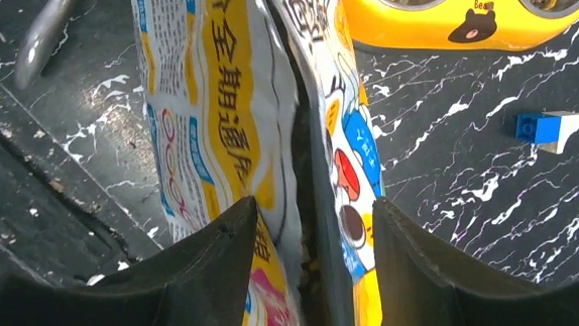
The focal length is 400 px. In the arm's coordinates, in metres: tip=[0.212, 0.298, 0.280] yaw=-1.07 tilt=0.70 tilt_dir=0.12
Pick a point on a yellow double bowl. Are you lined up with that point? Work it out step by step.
Yellow double bowl: at (485, 5)
Going straight down, the gripper lands at: (313, 205)
Offset right in the picture ≈ 0.247 m
Offset up in the picture ≈ 0.110 m
Picture right, in the arm's axes = (cos(yaw), sin(yaw)) = (cos(-1.07), sin(-1.07)) = (0.480, -0.877)
Picture up, in the arm's axes = (-sin(yaw), cos(yaw)) = (0.877, 0.480)
Move = offset right × picture right + offset up × picture up = 0.247 × (0.480, -0.877) + 0.110 × (0.877, 0.480) = (0.215, -0.164) m
Goal = tip + move = (0.212, 0.298) + (0.215, -0.164) = (0.427, 0.134) m
Distance to move = √(0.215² + (-0.164)²) = 0.270 m
Lined up (within 0.02 m)? 0.270 ≥ 0.02, so no
